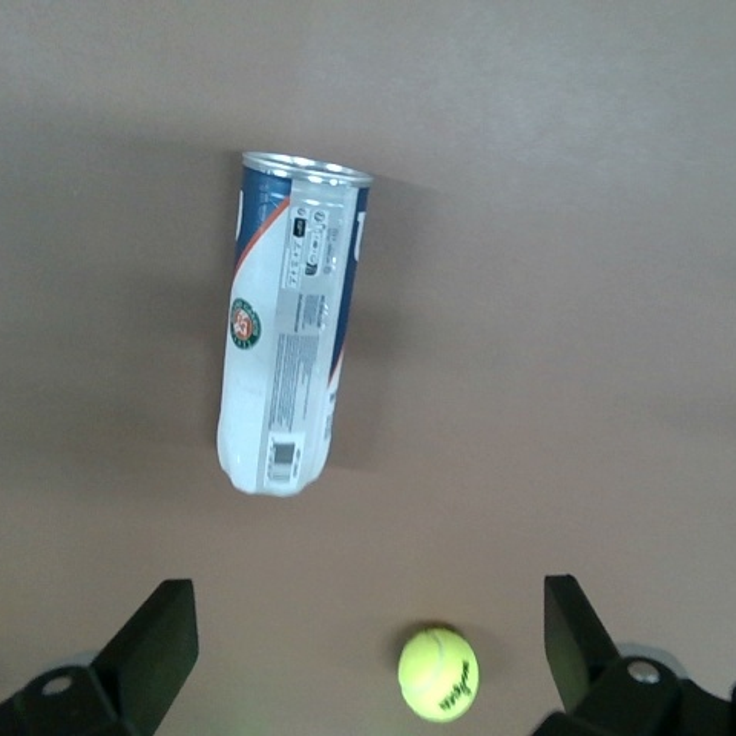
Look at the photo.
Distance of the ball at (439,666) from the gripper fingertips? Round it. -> 0.37m
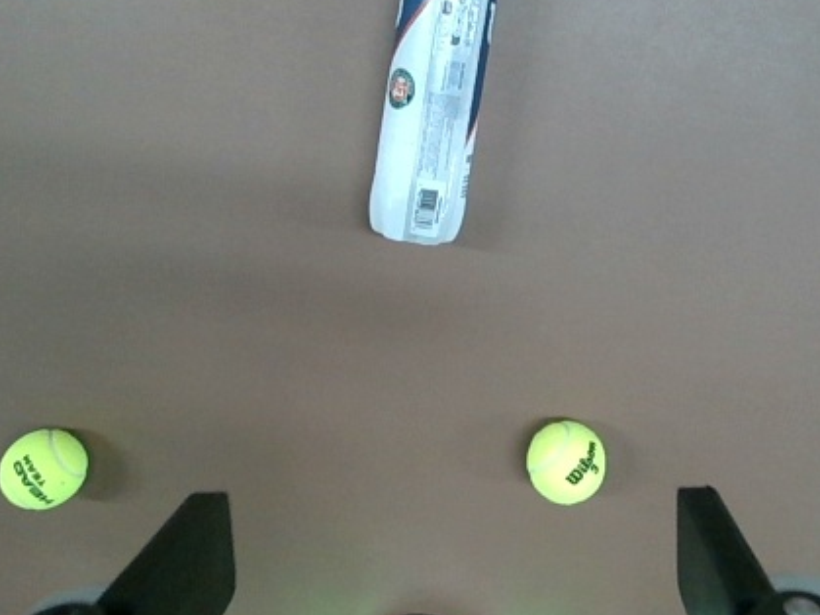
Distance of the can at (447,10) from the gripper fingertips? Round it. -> 0.44m
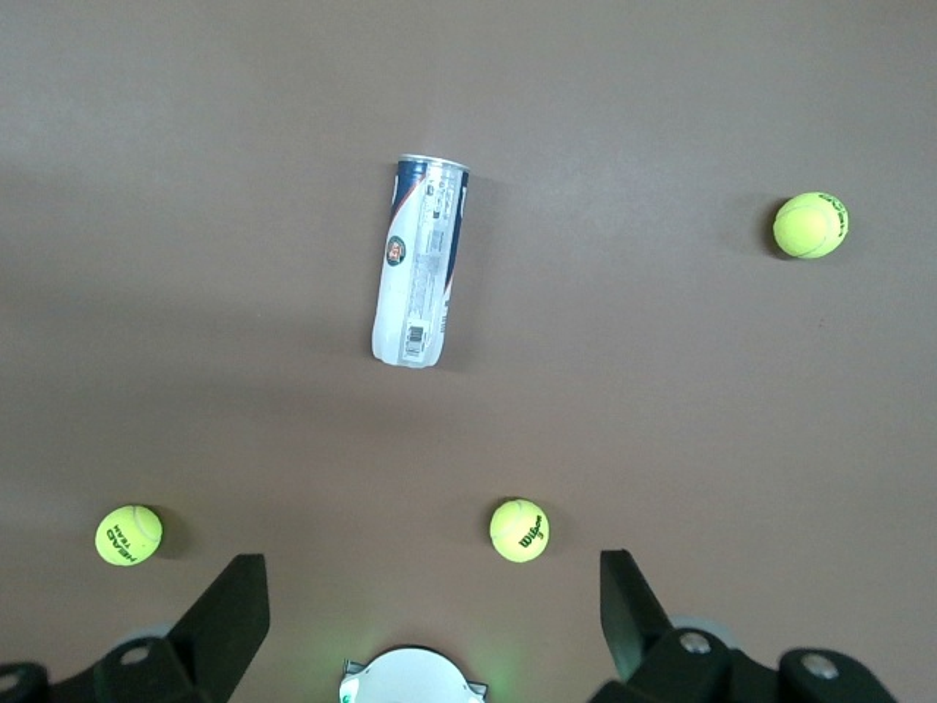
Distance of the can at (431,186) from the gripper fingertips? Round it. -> 0.44m
